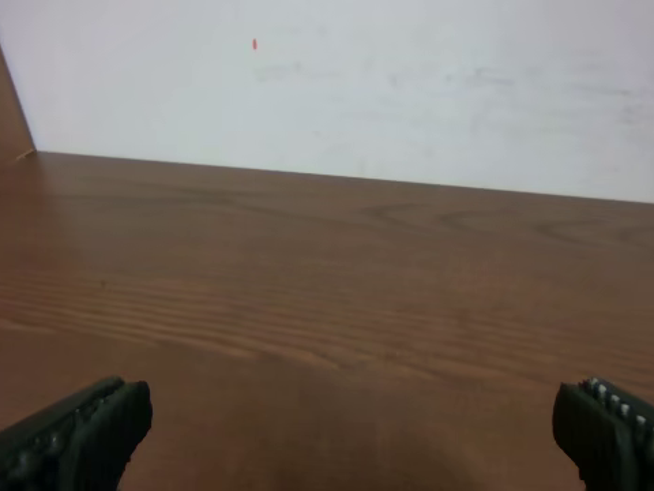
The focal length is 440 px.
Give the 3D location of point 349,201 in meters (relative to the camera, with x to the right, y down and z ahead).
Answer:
(0.029, -0.056, 0.560)

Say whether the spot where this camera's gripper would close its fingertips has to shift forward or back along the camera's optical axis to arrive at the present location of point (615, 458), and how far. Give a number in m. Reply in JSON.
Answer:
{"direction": "back", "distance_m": 0.018}

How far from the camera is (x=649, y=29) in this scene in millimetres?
469

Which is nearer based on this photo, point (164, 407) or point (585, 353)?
point (164, 407)

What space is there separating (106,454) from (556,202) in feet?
1.95

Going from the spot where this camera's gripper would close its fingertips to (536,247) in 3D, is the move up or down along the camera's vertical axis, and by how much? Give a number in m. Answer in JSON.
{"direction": "up", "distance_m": 0.032}

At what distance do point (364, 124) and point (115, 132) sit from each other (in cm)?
36.1

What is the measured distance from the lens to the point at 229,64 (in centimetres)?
57.4

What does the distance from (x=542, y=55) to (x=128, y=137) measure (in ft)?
1.85

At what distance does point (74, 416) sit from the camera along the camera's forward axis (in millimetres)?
78

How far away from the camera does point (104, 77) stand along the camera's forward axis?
2.016 ft

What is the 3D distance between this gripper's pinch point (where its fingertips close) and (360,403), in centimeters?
21.5

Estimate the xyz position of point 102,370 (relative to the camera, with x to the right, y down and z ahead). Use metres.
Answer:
(-0.158, 0.088, 0.323)

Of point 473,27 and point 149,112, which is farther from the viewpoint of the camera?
point 149,112

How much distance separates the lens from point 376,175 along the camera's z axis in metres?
0.61

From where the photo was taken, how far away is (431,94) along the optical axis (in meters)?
0.55

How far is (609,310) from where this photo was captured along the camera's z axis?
0.38 metres

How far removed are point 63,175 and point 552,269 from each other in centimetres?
62.2

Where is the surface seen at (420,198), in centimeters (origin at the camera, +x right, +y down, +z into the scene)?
(12.1, -6.1, 56.6)

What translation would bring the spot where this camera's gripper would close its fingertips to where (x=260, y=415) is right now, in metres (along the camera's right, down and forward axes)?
(-0.048, 0.076, 0.195)

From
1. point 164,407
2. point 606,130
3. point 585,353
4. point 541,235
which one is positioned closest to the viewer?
point 164,407

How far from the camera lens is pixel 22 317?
1.218 feet

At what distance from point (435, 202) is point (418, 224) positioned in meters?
0.07

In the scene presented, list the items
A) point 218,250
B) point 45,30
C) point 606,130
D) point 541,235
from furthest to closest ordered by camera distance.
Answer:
1. point 45,30
2. point 606,130
3. point 541,235
4. point 218,250

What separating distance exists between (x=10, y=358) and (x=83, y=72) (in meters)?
0.43

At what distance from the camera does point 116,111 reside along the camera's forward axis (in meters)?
0.64

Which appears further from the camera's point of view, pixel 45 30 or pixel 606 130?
pixel 45 30
